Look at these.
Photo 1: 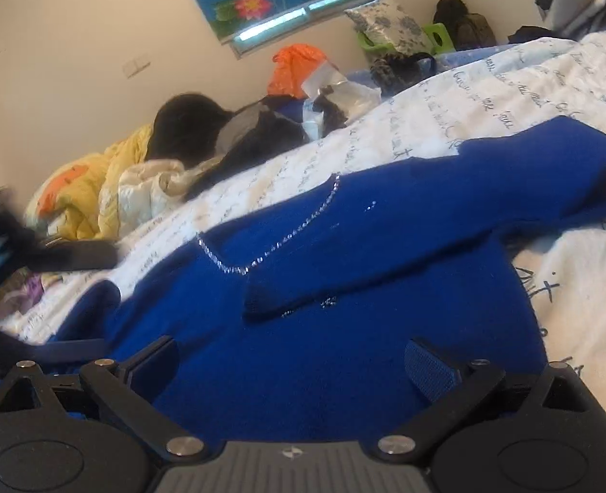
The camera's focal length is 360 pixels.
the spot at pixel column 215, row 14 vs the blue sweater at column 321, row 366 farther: the spot at pixel column 215, row 14
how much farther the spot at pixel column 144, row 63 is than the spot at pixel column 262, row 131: 1104 mm
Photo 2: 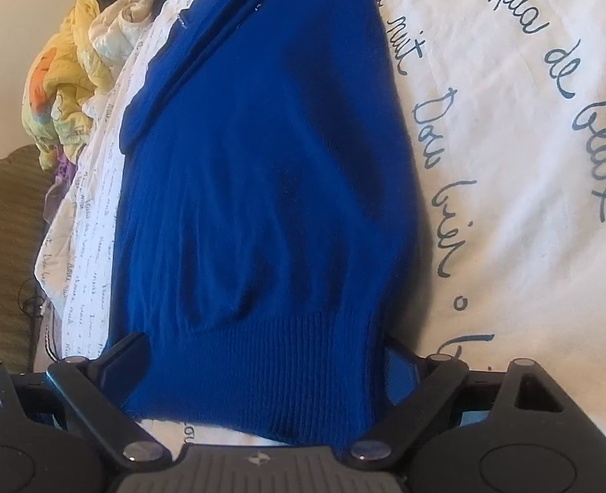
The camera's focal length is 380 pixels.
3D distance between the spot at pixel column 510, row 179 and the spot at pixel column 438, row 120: 46 mm
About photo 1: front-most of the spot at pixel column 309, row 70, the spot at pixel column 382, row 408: the spot at pixel column 382, row 408
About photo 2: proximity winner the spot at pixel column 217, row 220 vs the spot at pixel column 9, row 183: the spot at pixel column 217, row 220
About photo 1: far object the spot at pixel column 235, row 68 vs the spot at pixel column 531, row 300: the spot at pixel column 235, row 68
